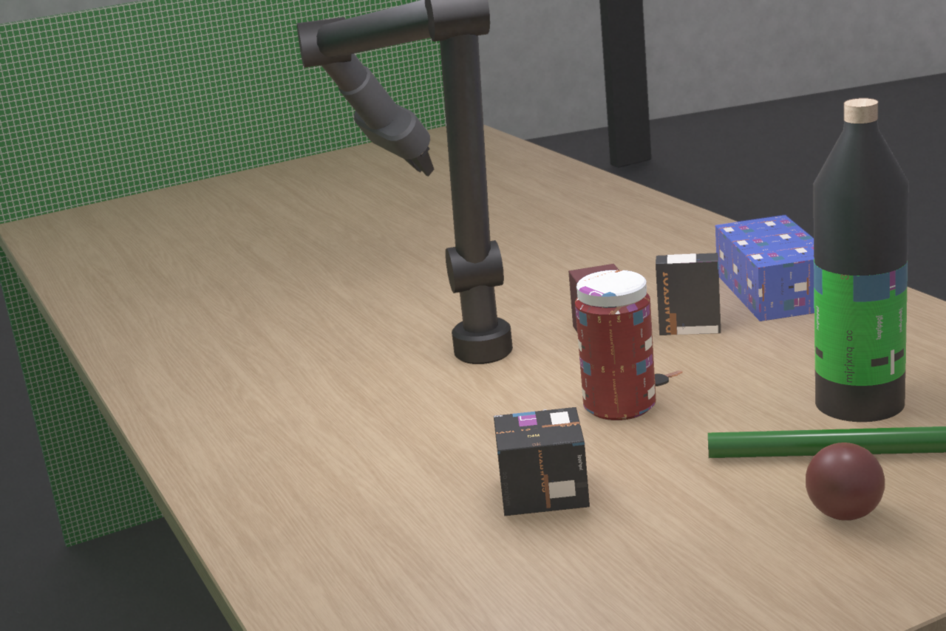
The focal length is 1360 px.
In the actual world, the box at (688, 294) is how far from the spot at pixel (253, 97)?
The straight-line distance between the box at (688, 294) and the spot at pixel (253, 97) is 1.16m.
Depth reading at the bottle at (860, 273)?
The bottle at (860, 273) sits 1.29m from the camera.
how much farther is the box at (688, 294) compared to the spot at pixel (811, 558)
The box at (688, 294) sits deeper in the scene than the spot at pixel (811, 558), by 0.44m.
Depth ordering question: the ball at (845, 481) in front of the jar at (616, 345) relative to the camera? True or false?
True
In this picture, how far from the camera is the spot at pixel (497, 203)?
The depth of the spot at pixel (497, 203) is 2.14m.
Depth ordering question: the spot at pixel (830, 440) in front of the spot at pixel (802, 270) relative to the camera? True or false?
True
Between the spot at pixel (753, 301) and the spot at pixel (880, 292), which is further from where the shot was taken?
Checking the spot at pixel (880, 292) against the spot at pixel (753, 301), the farther from the camera turns out to be the spot at pixel (753, 301).
